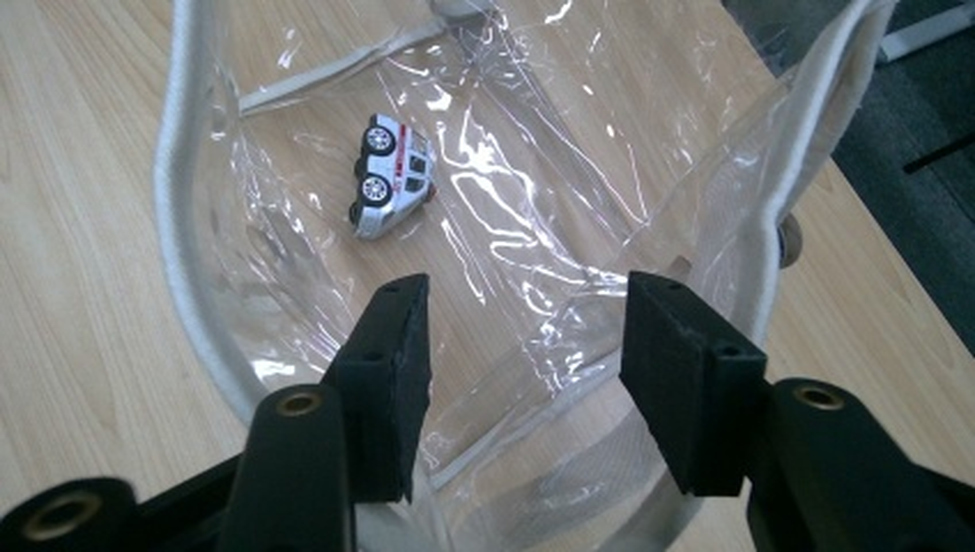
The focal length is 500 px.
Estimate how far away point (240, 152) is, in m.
0.283
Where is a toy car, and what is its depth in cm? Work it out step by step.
Position in the image: (394, 175)
Endpoints: (387, 232), (402, 124)
Apparent span = √((402 - 387)² + (232 - 124)²) = 109 px
True span ≈ 5.6 cm
Depth = focal length · true span / apparent span = 500 · 5.6 / 109 = 25.7 cm
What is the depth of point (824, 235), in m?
0.347
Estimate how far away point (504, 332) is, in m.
0.287
